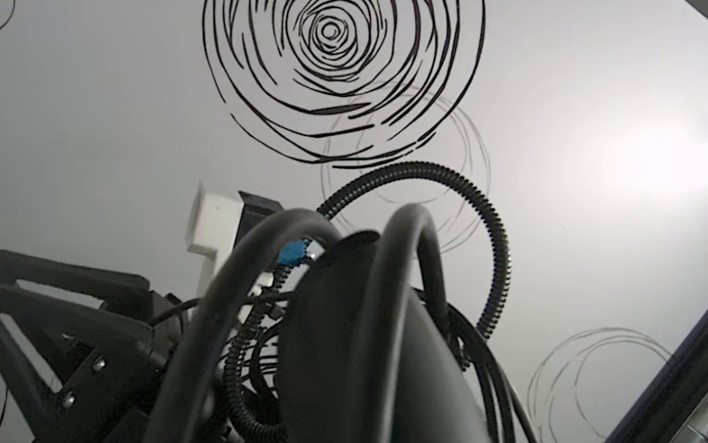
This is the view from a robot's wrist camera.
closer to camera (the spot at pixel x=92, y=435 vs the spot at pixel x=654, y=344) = the spot at pixel x=92, y=435
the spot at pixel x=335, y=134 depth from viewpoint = 27 inches
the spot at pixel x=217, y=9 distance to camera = 27 inches
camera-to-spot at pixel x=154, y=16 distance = 27 inches
